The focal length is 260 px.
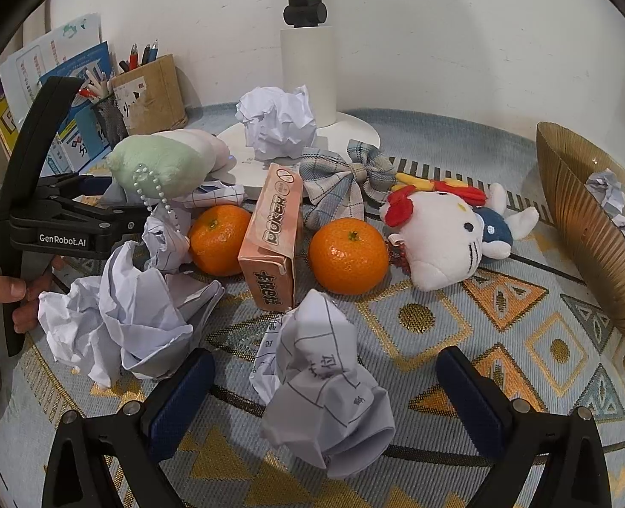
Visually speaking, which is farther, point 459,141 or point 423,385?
point 459,141

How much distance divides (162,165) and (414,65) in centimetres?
26.0

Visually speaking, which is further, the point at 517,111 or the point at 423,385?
the point at 517,111

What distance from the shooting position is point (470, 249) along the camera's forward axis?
0.109 m

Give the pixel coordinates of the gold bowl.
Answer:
[585, 238]

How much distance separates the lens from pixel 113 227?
0.419ft

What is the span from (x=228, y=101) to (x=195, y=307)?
1.112 ft

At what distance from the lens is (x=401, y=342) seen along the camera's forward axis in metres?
0.112

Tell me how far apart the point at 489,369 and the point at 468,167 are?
0.193 m

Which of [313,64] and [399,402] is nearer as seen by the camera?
[399,402]

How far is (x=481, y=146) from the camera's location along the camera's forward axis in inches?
9.21

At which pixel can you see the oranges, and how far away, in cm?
[348, 254], 11.5 cm

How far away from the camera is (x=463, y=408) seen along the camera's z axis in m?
0.072

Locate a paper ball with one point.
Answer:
(325,394)

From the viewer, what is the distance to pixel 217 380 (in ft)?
0.343

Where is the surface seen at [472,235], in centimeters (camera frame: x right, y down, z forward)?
(7.8, -1.0, 11.0)

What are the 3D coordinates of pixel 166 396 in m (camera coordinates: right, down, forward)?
(-0.050, 0.047, 0.069)

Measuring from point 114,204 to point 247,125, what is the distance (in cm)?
10.6

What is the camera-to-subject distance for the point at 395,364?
0.106 m

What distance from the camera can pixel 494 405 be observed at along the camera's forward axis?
57mm
